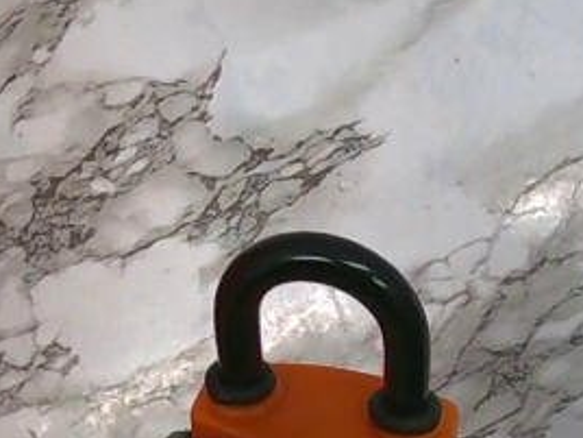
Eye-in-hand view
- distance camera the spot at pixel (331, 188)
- The spot at pixel (331, 188) is at a depth of 11.0 in.
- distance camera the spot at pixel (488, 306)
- The spot at pixel (488, 306) is at a depth of 10.5 in.
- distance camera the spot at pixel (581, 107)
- The spot at pixel (581, 107) is at a depth of 10.6 in.
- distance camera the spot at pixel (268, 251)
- The spot at pixel (268, 251) is at a depth of 5.1 in.
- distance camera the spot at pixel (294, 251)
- The spot at pixel (294, 251) is at a depth of 5.0 in.
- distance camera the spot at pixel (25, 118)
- The spot at pixel (25, 118) is at a depth of 11.6 in.
